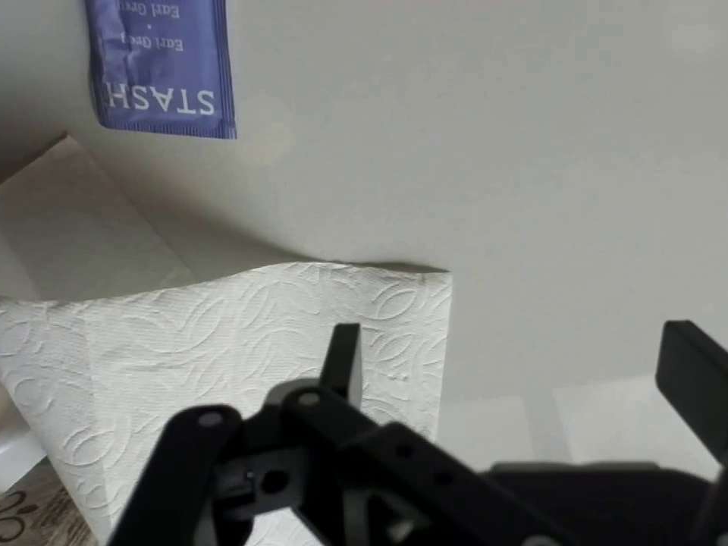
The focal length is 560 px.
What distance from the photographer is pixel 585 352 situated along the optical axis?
0.960ft

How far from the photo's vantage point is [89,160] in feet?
0.918

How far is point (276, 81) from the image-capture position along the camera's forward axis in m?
0.251

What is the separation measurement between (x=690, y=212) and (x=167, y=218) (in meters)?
0.255

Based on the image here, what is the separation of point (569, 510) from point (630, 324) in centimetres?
22.7

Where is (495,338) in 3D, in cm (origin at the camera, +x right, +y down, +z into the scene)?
(7.1, 3.5, 29.6)

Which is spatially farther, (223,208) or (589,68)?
(223,208)

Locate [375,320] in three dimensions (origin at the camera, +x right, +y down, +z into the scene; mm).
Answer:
(7, 25, 295)

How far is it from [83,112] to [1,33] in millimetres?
43

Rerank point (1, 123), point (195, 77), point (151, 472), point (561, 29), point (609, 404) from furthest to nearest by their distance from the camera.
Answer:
point (609, 404) → point (1, 123) → point (195, 77) → point (561, 29) → point (151, 472)

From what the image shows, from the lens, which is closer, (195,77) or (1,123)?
(195,77)

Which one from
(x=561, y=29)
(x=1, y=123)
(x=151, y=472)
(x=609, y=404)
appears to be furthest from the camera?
(x=609, y=404)

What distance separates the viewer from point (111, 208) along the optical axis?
0.289m

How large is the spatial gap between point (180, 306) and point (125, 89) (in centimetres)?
10.0

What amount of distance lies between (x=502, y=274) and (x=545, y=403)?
87 millimetres

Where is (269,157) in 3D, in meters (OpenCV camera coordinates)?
(-0.044, -0.054, 0.267)

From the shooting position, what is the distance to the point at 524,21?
0.227 metres

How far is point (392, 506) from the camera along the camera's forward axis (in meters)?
0.085

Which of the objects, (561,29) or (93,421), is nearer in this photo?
(561,29)

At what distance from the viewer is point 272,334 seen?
291 millimetres

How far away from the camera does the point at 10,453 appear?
37.4 cm

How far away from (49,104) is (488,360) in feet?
0.821

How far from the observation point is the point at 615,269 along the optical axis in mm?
270
